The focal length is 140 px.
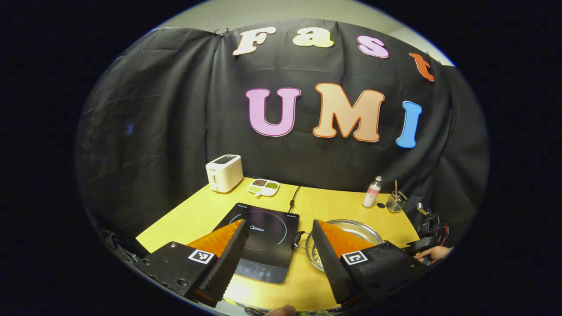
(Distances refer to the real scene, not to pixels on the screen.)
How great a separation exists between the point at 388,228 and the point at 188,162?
1165 mm

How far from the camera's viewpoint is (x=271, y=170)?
2.696ft

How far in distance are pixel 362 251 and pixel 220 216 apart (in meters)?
0.564

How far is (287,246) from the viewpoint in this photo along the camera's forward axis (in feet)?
1.114

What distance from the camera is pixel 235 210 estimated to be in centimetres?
49.4

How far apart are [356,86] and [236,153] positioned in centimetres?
80.6

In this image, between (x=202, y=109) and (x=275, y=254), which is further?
(x=202, y=109)

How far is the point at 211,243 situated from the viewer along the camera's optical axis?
8.7cm

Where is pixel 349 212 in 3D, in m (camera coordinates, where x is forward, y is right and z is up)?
(0.559, 0.319, -0.268)

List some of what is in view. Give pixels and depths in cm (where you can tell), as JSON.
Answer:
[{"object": "wire holder", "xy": [394, 203]}, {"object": "white toaster", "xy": [224, 172], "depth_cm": 64.1}, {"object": "pot", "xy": [351, 228], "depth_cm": 39.5}, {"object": "small looped handle", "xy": [297, 239]}, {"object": "cooktop", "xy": [263, 239], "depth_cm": 36.1}, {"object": "cord", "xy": [292, 200]}]

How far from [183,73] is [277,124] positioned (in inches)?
28.72

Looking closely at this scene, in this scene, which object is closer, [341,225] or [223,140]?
[341,225]

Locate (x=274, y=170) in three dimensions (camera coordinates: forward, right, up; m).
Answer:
(0.816, -0.041, -0.054)

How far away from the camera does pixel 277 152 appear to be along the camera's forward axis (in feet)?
2.527

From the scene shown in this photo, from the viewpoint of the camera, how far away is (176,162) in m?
0.677

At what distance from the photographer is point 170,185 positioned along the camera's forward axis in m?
0.645

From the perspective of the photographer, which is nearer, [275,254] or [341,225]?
[275,254]

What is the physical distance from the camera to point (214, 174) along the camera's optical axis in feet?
2.039
